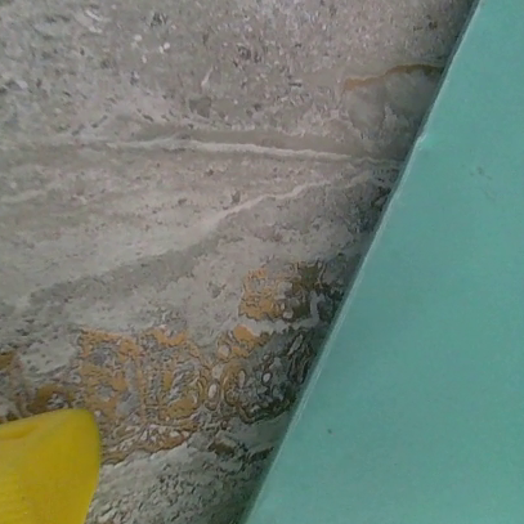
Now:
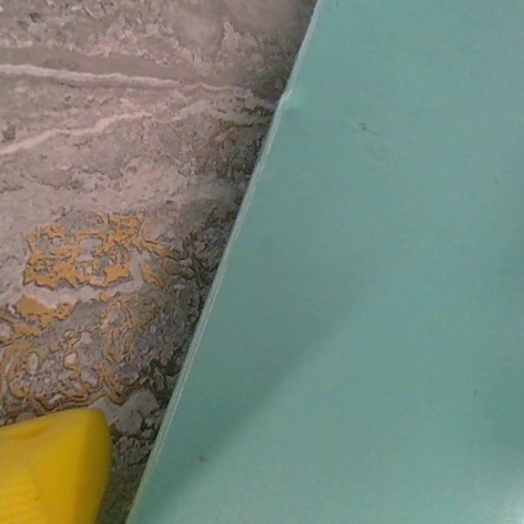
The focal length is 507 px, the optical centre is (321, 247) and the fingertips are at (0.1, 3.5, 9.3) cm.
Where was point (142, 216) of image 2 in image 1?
[321, 265]
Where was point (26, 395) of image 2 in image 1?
[235, 404]
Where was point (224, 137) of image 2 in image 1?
[382, 201]
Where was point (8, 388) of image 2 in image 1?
[224, 396]
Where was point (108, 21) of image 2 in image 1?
[305, 108]
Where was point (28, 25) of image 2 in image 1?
[253, 113]
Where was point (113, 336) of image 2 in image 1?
[296, 362]
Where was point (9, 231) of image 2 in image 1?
[232, 273]
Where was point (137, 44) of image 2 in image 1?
[323, 126]
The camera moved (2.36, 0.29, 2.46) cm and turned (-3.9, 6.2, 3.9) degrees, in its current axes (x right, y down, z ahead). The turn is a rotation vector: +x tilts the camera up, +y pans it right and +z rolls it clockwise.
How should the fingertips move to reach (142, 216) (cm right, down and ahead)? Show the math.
Match in image 1: (321, 265)
Lens distortion: small
Without the rotation = (321, 265) rotated by (3.9, -6.2, -3.9) degrees = (266, 232)
Disparity in x = 266 − 142 = 124 px
Pixels from centre = 266 − 321 = -55 px
Depth = (focal length × move right − pixels from centre × move ahead) / disparity = (507 × 2.36 − (-55) × 2.46) / 124 = (1196.52 − (-135.3)) / 124 = 1331.82 / 124 = 10.7 cm
Right of the camera = (x − centre x) × depth / focal length = (142 − 321) × 10.7 / 507 = -3.8 cm
Down from the camera = (y − centre y) × depth / focal length = (216 − 247) × 10.7 / 507 = -0.7 cm
Offset = (right, down, depth) − fingertips = (-3.8, -0.7, 10.7) − (0.1, 3.5, 9.3) = (-3.9, -4.2, 1.4) cm
Between the fingers? no
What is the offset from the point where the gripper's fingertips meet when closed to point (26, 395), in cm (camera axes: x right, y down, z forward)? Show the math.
Match in image 1: (235, 404)
Lens distortion: small
Without the rotation = (235, 404) rotated by (3.9, -6.2, -3.9) degrees = (189, 377)
Disparity in x = 189 − 26 = 163 px
Pixels from centre = 189 − 321 = -132 px
Depth = (focal length × move right − pixels from centre × move ahead) / disparity = (507 × 2.36 − (-132) × 2.46) / 163 = (1196.52 − (-324.72)) / 163 = 1521.24 / 163 = 9.3 cm
Right of the camera = (x − centre x) × depth / focal length = (26 − 321) × 9.3 / 507 = -5.4 cm
Down from the camera = (y − centre y) × depth / focal length = (395 − 247) × 9.3 / 507 = 2.7 cm
Offset = (right, down, depth) − fingertips = (-5.4, 2.7, 9.3) − (0.1, 3.5, 9.3) = (-5.5, -0.8, 0.0) cm
Between the fingers? no
